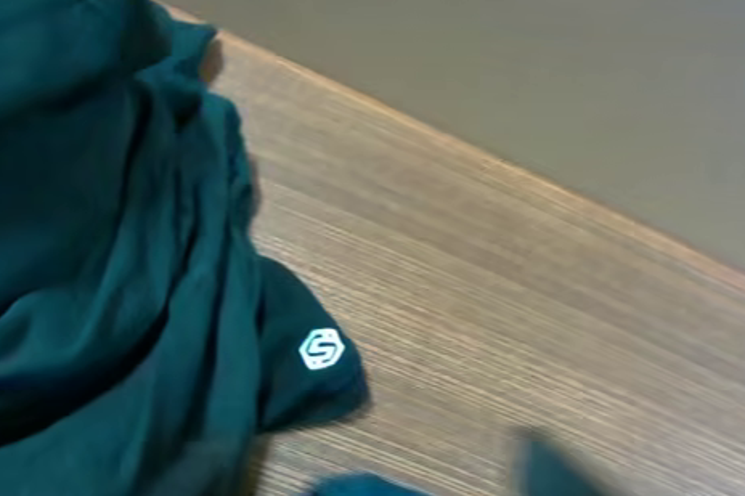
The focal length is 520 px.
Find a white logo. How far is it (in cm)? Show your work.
Position in the image: (321, 349)
Edges: (302, 357), (339, 339)
Size in pixels = √((339 - 302)² + (357 - 339)²) = 41 px
Real size ≈ 1.8 cm
Distance = focal length × real size / size in pixels = 520 × 1.8 / 41 = 22.8 cm
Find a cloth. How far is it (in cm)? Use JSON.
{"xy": [93, 341], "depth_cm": 15.9}
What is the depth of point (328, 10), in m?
0.321
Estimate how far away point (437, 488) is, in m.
0.222
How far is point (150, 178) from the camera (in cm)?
20.4
